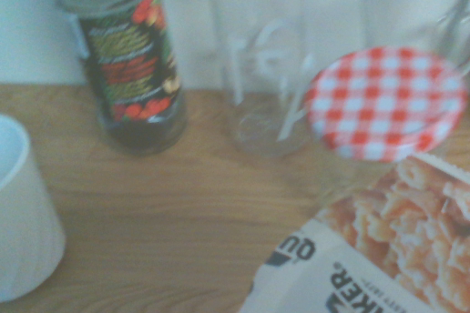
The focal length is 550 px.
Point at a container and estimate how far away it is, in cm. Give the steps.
Pixel: (383, 104)
Opposite edges: (315, 138), (461, 77)
Size in pixels = sqrt((461 - 315)**2 + (138 - 77)**2) = 158 px
Physical size ~ 9.4 cm
Depth = focal length * physical size / size in pixels = 550 * 9.4 / 158 = 32.7 cm
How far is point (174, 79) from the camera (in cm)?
42.5
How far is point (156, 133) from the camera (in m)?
0.439
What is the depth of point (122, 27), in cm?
36.5
